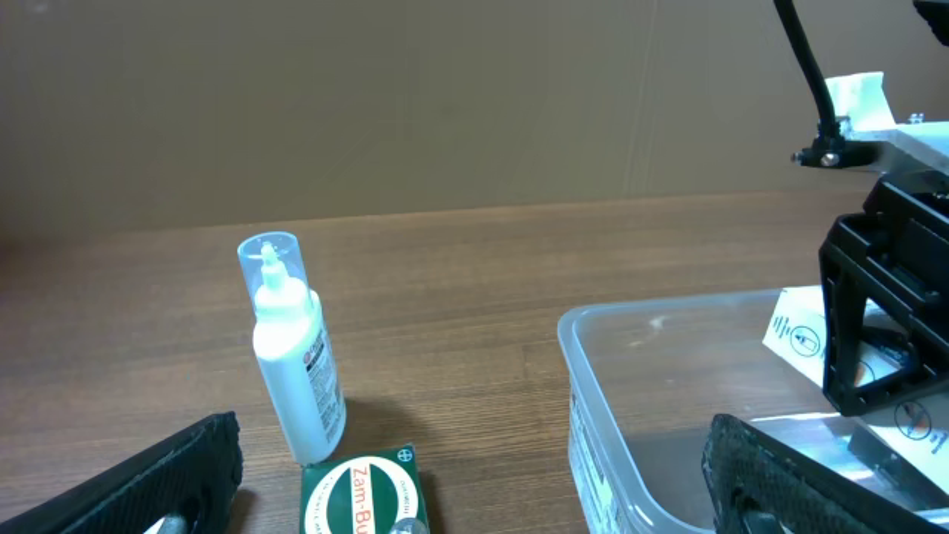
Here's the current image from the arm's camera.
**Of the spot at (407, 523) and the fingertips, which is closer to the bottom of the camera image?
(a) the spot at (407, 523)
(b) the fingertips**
(a)

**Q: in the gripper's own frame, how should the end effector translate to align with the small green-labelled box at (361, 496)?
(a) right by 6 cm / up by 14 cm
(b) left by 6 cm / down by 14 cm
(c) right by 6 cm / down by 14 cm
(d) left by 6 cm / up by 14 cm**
(b)

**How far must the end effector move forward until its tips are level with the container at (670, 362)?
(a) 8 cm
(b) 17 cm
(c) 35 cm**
(b)

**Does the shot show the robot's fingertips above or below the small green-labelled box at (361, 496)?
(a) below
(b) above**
(b)

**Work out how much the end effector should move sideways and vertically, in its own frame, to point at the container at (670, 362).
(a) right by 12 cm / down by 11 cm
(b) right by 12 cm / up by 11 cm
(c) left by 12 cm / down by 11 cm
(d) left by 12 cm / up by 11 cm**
(a)

